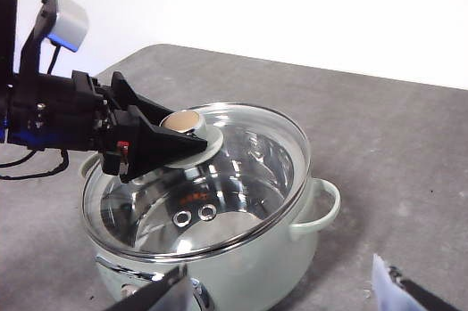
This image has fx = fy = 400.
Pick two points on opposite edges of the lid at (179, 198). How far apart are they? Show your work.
True size ~ 23.1 cm
Edges: (101, 245), (298, 127)
Size in the image = sqrt((298 - 101)**2 + (245 - 127)**2) = 230 px
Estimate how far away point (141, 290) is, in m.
0.10
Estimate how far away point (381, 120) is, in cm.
69.4
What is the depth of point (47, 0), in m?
0.31
